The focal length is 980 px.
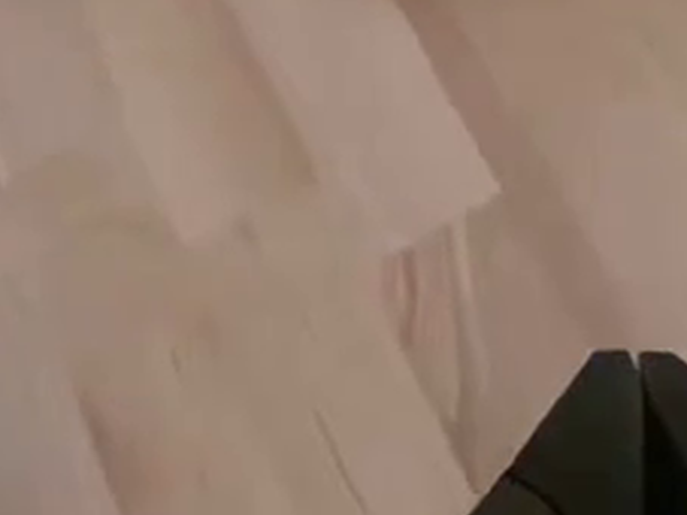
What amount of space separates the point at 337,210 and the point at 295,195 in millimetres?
15

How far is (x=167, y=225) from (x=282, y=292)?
4.5 centimetres

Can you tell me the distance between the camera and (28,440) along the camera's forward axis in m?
0.32

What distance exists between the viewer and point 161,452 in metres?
0.30

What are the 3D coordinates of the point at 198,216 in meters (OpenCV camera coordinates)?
(-0.042, -0.013, 0.316)

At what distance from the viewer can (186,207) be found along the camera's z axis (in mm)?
318

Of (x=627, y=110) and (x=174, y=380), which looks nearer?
(x=627, y=110)

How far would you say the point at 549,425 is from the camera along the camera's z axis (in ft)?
0.28

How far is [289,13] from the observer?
0.32m

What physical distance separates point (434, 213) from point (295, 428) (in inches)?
2.86

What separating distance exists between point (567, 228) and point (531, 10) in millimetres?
71

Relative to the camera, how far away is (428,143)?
0.970 ft

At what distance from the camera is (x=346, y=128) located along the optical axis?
0.31m

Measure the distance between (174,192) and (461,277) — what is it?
9.6 centimetres

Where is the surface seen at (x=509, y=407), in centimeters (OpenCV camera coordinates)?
(4.6, 4.1, 26.9)

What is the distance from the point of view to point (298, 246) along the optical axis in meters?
0.30

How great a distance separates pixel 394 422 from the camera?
0.28 meters

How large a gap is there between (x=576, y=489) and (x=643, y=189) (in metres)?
0.21

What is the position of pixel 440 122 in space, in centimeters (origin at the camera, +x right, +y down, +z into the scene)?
(3.0, -4.1, 29.6)
